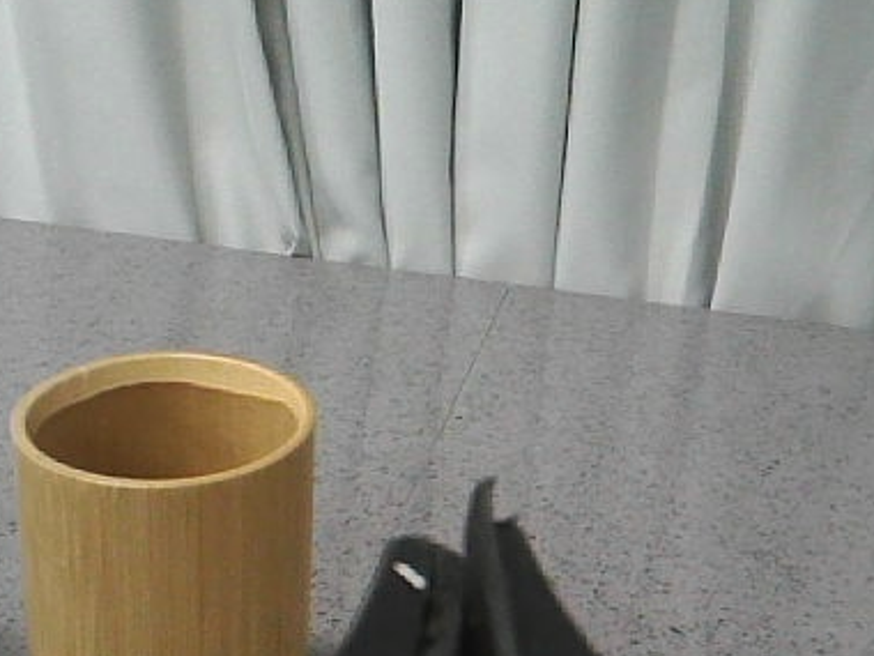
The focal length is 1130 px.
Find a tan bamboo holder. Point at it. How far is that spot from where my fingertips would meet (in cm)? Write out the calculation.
Where the fingertips would meet: at (465, 620), depth ≈ 11.7 cm
Tan bamboo holder: at (164, 461), depth ≈ 36.0 cm
Forward = object depth - fingertip depth = 36.0 - 11.7 = 24.3 cm
Right of the fingertips ≈ -8.9 cm
Down from the fingertips ≈ 1.6 cm
Distance = √(forward² + right² + down²) = √(24.3² + (-8.9)² + 1.6²) = 25.9 cm
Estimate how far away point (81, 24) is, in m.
0.797
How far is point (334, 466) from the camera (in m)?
0.552
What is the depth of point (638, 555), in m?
0.495
